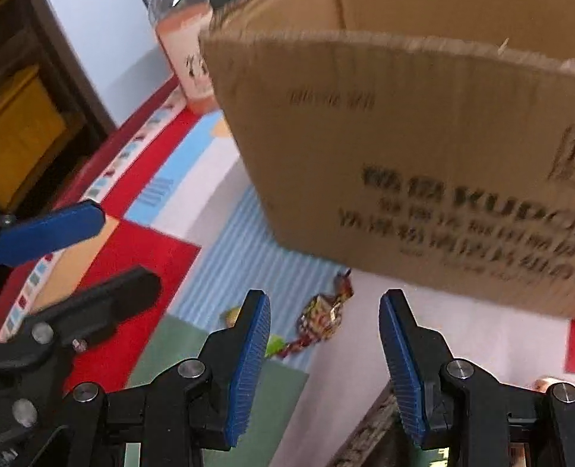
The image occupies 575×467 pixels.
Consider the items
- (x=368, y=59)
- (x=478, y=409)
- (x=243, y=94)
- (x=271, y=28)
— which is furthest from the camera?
(x=271, y=28)

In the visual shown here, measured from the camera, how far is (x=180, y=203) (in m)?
0.299

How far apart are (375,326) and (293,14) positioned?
0.601 ft

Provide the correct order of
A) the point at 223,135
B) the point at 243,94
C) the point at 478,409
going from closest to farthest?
the point at 478,409, the point at 243,94, the point at 223,135

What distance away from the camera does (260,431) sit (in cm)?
18.3

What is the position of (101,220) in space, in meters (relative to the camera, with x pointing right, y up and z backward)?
(-0.088, 0.004, -0.157)

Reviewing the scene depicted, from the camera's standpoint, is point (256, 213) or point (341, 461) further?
point (256, 213)

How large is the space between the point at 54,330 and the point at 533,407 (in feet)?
0.449

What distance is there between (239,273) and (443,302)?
132 millimetres

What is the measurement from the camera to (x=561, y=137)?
8.4 centimetres

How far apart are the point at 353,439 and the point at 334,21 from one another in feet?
0.841

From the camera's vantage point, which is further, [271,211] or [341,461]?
[271,211]

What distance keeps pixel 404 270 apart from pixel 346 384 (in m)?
0.071

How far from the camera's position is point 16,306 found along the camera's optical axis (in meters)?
0.279

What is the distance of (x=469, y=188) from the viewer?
0.121 meters

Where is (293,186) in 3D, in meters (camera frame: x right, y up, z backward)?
(0.003, 0.022, -0.176)

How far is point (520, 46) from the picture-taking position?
0.177 metres

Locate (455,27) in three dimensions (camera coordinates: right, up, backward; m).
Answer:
(0.108, 0.133, -0.192)

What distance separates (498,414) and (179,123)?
1.265 ft

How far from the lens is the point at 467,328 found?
0.601ft

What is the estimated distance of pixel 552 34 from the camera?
15.8cm

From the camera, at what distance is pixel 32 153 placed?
85.0 centimetres

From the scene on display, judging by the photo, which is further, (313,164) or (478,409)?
(313,164)
